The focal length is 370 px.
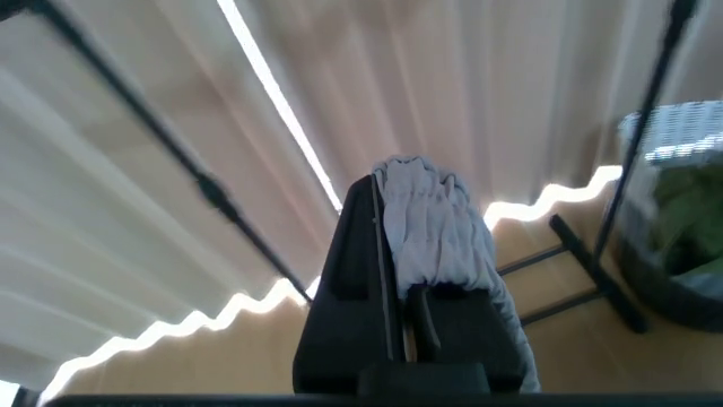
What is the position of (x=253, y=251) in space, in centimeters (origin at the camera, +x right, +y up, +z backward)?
(-32.9, -16.2, -115.5)

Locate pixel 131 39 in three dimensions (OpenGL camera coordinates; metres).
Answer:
(-0.395, 0.277, -0.642)

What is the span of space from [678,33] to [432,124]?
50.2 centimetres

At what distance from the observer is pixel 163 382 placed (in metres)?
1.299

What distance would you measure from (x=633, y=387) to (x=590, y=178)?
644mm

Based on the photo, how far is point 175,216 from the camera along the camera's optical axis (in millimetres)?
943

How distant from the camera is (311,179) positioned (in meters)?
0.950

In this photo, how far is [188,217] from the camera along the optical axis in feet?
3.167

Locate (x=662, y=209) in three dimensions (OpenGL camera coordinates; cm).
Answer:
(57.9, -2.1, -70.6)

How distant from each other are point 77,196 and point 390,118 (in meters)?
0.764

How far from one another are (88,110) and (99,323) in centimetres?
91.3

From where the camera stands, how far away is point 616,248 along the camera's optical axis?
1057 mm

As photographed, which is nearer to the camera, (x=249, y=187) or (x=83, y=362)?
(x=249, y=187)

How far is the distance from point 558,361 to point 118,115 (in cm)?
120.1

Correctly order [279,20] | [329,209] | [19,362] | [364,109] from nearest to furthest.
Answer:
[279,20], [364,109], [329,209], [19,362]

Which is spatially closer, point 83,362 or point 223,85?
point 223,85

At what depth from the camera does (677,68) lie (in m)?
0.995

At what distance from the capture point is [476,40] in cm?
81.9

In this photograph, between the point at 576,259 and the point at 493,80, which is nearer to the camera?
the point at 493,80

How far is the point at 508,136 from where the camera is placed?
41.44 inches

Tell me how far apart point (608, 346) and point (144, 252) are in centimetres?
130.2

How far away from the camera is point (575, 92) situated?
980 millimetres

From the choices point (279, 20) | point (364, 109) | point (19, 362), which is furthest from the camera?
point (19, 362)
